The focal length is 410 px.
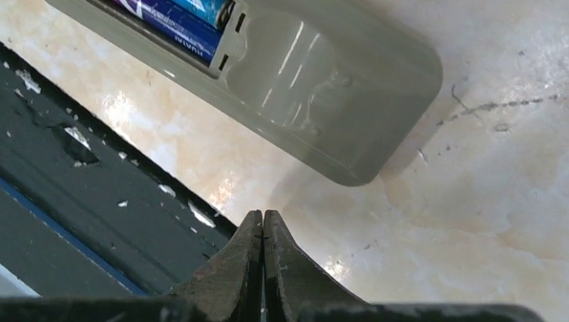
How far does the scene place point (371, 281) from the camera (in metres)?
0.161

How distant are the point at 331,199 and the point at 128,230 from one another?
0.099 metres

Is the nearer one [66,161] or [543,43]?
[543,43]

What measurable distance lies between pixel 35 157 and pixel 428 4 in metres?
0.177

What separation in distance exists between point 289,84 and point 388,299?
96 mm

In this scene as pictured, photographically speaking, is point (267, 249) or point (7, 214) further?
point (7, 214)

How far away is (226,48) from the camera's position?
0.388 feet

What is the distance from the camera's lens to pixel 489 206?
135 millimetres

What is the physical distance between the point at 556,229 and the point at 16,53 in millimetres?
214

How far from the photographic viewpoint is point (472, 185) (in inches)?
5.26

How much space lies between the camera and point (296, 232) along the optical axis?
0.534ft

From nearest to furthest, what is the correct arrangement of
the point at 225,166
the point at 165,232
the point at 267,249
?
the point at 267,249 < the point at 225,166 < the point at 165,232

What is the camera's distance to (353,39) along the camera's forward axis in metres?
0.111

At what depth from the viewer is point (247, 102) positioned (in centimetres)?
12.2

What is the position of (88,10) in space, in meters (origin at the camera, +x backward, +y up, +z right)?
(-0.127, 0.047, -0.061)

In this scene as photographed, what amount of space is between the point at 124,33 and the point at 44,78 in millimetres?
69

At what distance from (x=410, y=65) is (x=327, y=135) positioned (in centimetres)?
2.9

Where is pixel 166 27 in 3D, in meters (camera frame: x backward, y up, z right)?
(-0.121, 0.040, -0.035)

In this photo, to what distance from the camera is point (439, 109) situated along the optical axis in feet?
0.417

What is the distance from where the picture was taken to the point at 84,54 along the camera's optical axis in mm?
160

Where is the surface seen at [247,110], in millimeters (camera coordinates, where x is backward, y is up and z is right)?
(-124, 15, -11)

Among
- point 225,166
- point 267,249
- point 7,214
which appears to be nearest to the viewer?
point 267,249

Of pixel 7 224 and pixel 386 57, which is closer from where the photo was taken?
pixel 386 57
